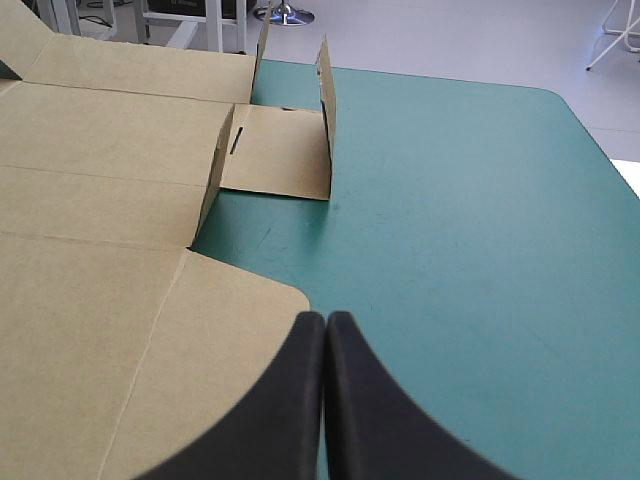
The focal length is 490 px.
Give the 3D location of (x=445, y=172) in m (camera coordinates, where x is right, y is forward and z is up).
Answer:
(0.134, 0.521, 0.047)

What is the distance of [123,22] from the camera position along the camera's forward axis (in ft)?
9.453

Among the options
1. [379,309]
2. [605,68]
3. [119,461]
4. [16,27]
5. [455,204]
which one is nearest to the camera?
[119,461]

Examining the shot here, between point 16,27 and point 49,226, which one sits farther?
point 16,27

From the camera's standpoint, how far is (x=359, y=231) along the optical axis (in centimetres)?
42.8

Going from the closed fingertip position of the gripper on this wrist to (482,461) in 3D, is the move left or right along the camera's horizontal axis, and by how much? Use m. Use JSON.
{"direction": "right", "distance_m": 0.020}

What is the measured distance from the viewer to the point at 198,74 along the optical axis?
654 millimetres

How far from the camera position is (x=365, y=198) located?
470 millimetres

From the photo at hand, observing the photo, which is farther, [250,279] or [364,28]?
[364,28]

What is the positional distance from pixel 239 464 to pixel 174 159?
1.506 ft

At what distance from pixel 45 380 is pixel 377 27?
10.971 feet

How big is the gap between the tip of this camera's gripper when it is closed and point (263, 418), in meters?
0.049

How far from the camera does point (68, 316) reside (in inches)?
12.29

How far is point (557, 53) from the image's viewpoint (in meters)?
3.148

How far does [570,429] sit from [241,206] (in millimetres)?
296

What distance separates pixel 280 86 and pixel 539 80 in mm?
2531

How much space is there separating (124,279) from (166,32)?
2.764 m

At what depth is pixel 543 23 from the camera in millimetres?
3676

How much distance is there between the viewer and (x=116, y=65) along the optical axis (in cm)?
65.3

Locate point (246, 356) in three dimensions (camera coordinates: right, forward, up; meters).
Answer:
(-0.044, 0.301, -0.085)

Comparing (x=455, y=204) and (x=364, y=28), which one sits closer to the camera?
(x=455, y=204)

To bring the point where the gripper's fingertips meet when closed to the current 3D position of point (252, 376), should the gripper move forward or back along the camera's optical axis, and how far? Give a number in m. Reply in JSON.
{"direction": "forward", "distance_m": 0.170}

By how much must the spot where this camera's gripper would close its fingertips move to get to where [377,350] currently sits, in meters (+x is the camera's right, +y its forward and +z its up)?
(0.038, 0.207, -0.057)

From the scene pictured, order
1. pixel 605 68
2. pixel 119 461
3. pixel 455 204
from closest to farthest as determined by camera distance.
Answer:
1. pixel 119 461
2. pixel 455 204
3. pixel 605 68

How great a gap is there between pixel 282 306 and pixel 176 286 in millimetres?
78

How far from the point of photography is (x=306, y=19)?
10.812 ft

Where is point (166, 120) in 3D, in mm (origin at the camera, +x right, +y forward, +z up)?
(-170, 552, 107)
